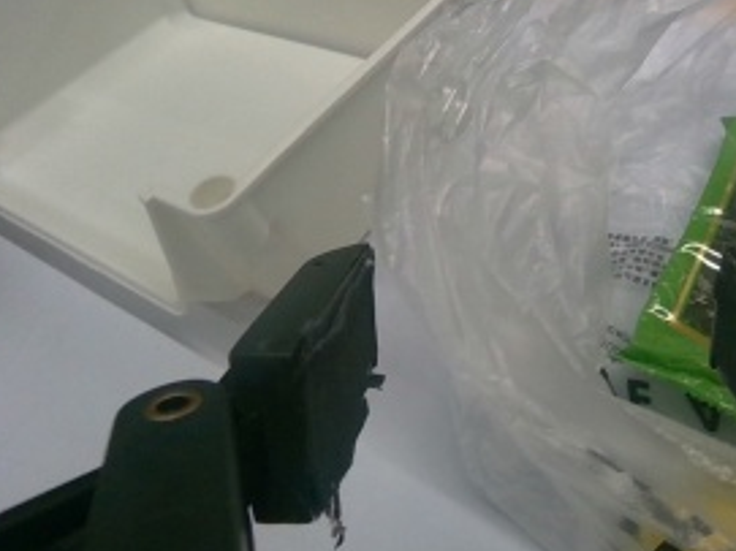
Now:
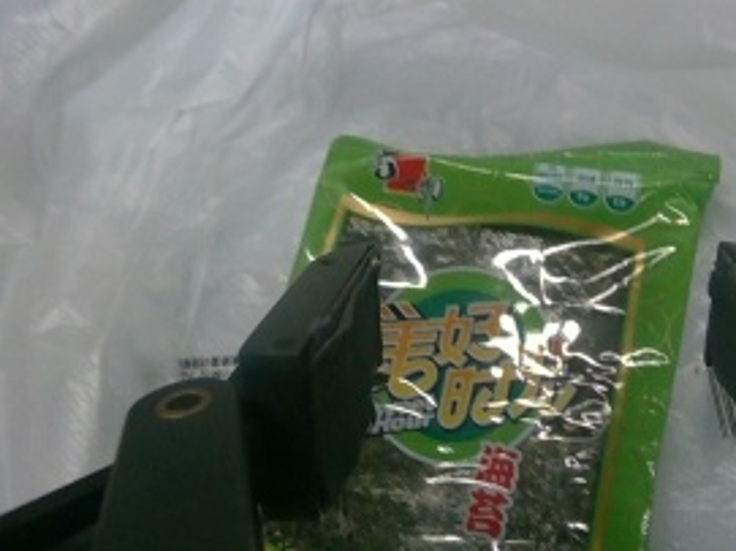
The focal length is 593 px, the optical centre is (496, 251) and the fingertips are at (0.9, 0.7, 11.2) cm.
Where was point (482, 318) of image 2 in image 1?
out of view
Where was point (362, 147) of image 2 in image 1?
out of view
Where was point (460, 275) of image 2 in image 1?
out of view
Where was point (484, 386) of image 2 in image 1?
out of view
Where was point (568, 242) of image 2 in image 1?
out of view
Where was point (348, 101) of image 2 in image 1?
[730, 95]
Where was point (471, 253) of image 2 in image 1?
out of view
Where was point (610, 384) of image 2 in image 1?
out of view
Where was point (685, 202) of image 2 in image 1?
out of view
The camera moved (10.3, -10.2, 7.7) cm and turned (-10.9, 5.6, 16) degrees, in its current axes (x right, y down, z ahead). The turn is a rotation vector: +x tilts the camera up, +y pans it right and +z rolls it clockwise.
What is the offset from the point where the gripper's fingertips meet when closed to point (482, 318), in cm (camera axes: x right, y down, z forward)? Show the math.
In image 1: out of view, so can't triangulate
Depth ≈ 15.5 cm
Right of the camera = (x - centre x) · depth / focal length = (482 - 496) · 15.5 / 593 = -0.4 cm
Down from the camera = (y - centre y) · depth / focal length = (318 - 251) · 15.5 / 593 = 1.8 cm
From the fingertips = (right, down, depth) - fingertips = (-0.4, 1.8, 15.5) - (0.9, 0.7, 11.2) = (-1.3, 1.1, 4.3) cm
If I closed now, would that point be between the fingertips? no
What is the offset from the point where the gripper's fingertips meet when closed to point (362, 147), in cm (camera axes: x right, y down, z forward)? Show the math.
In image 1: out of view, so can't triangulate
Depth ≈ 17.5 cm
Right of the camera = (x - centre x) · depth / focal length = (362 - 496) · 17.5 / 593 = -4.0 cm
Down from the camera = (y - centre y) · depth / focal length = (147 - 251) · 17.5 / 593 = -3.1 cm
From the fingertips = (right, down, depth) - fingertips = (-4.0, -3.1, 17.5) - (0.9, 0.7, 11.2) = (-4.9, -3.8, 6.3) cm
If I closed now, would that point be between the fingertips? no
